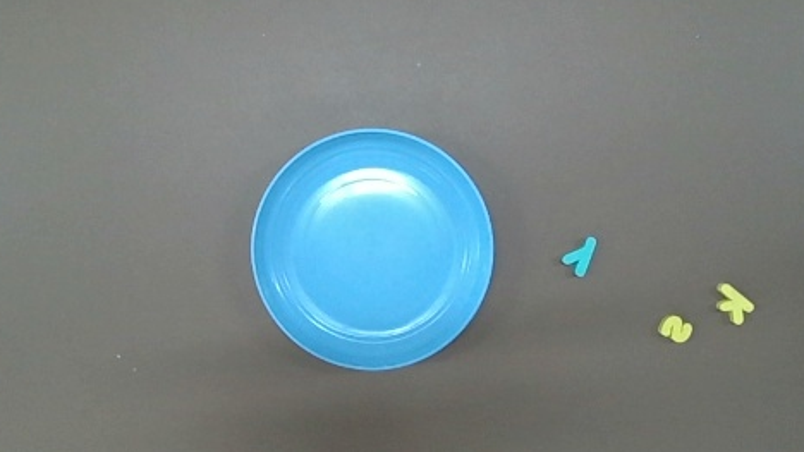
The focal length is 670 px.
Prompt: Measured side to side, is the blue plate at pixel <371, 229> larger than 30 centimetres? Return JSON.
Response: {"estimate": false}

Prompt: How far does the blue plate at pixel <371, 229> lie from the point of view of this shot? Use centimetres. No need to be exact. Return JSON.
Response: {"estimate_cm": 56}

